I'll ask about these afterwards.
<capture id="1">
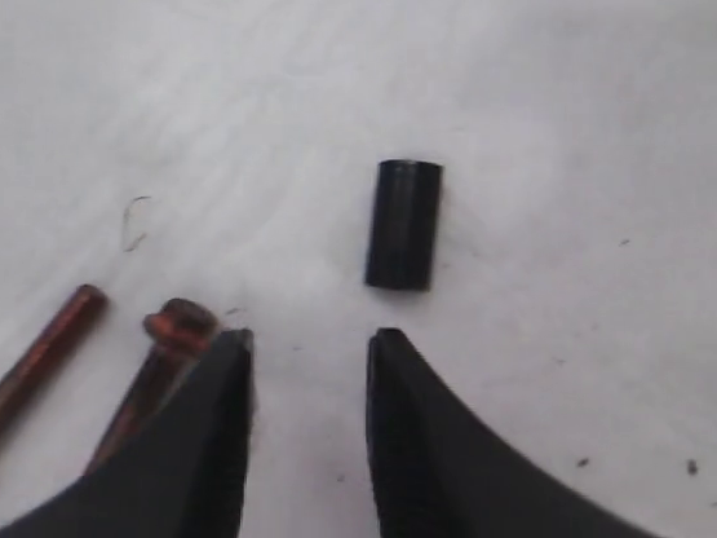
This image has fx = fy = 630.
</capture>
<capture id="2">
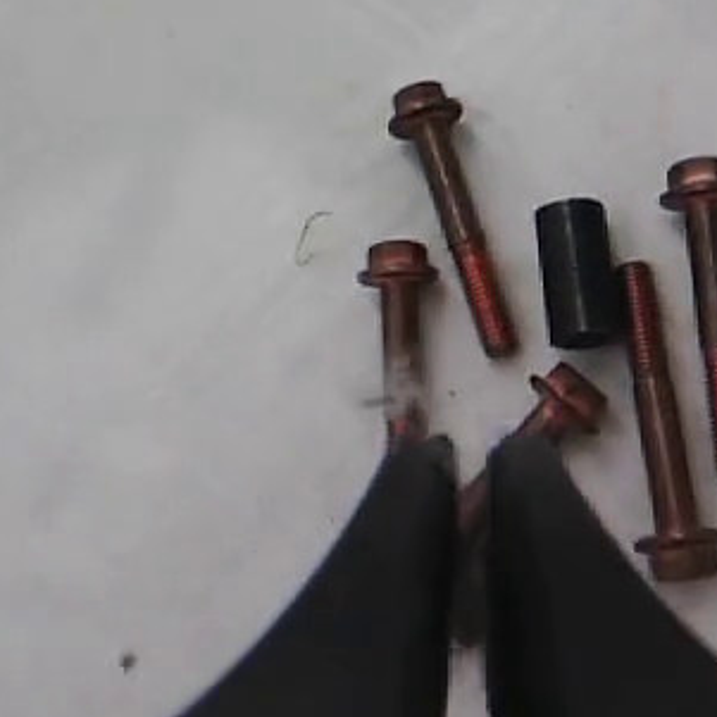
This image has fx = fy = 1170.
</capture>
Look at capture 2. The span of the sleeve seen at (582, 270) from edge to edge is 0.018 metres.
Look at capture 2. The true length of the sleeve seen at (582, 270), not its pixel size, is 0.037 metres.
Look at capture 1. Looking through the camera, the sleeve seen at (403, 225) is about 0.165 metres away.
